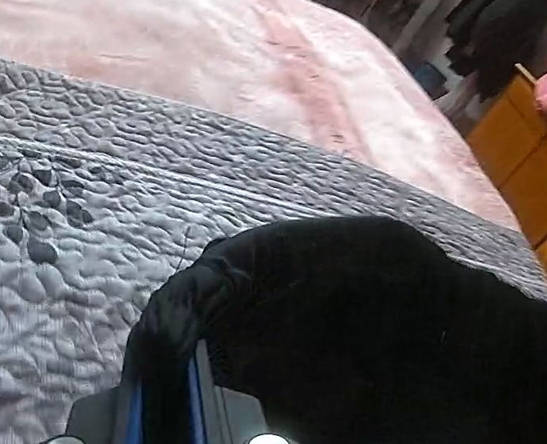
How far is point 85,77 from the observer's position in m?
0.57

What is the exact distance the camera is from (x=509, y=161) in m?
2.35

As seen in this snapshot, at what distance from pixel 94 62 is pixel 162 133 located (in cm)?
15.8

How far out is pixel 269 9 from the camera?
3.876 feet

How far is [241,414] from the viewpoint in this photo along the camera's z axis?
8.9 cm

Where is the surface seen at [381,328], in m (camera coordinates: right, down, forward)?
(0.052, 0.049, 0.226)

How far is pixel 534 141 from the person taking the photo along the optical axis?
222.0cm

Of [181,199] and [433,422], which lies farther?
[181,199]

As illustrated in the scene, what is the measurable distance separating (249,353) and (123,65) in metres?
0.55

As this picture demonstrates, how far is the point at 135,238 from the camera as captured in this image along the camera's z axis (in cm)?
43.2

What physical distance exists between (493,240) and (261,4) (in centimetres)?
79.4

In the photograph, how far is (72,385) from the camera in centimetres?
30.9

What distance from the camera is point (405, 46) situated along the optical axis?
3527 millimetres

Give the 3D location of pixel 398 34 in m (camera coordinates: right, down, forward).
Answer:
(1.026, -1.430, 3.556)

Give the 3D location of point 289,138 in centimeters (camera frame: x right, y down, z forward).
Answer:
(2.6, -12.4, 72.7)

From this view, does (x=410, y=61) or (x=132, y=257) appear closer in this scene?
(x=132, y=257)

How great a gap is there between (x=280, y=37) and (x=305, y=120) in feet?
1.14

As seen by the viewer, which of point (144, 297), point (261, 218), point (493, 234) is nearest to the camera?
point (144, 297)

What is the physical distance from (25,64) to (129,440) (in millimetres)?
575

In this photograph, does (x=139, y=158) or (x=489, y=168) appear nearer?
(x=139, y=158)

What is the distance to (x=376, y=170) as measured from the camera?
2.666 feet

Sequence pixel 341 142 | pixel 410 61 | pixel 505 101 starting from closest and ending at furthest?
pixel 341 142 < pixel 505 101 < pixel 410 61

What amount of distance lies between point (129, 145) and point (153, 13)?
0.42 meters
